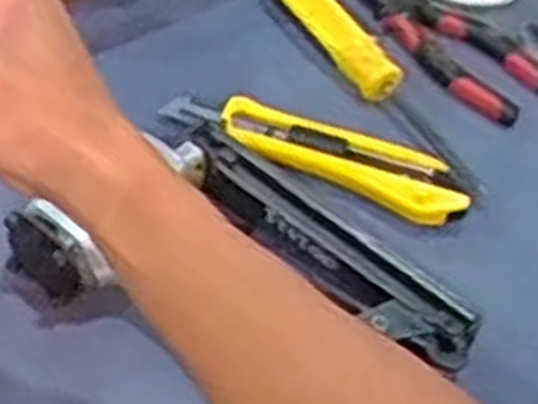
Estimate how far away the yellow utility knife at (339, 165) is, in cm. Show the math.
Edge pixels: (183, 100), (461, 218)
True size parallel to the image plane ≈ 15.6 cm
Apparent size = √((461 - 183)² + (218 - 100)²) = 302 px
Focal length ≈ 1180 px
Depth = focal length × true size / apparent size = 1180 × 15.6 / 302 = 61.0 cm
